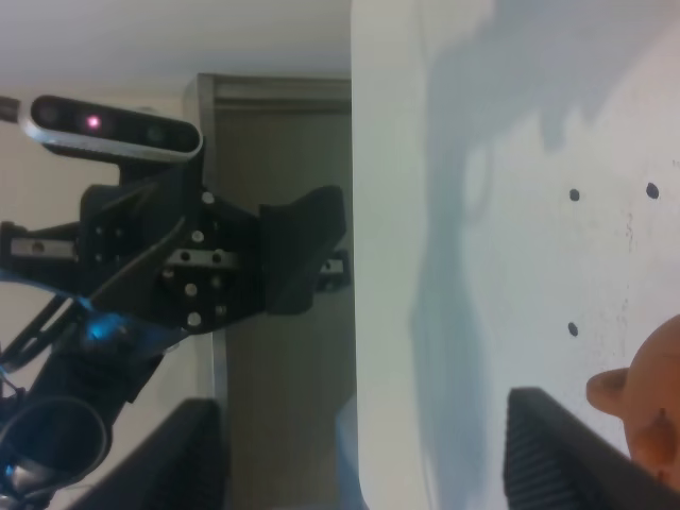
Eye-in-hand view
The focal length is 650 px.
camera depth of the spot at pixel column 316, row 374: 1392 millimeters.
farther target (the spot at pixel column 258, row 357, the spot at pixel column 418, row 289): The spot at pixel column 258, row 357.
the spot at pixel column 520, row 230 depth from viewpoint: 437 millimeters.
the spot at pixel column 582, row 28 camera distance: 367 millimeters.
more distant of the spot at pixel column 204, row 374 / the spot at pixel column 405, row 201: The spot at pixel column 204, row 374.
line length the spot at pixel column 258, row 357 to the spot at pixel column 582, row 28: 1084 millimeters.
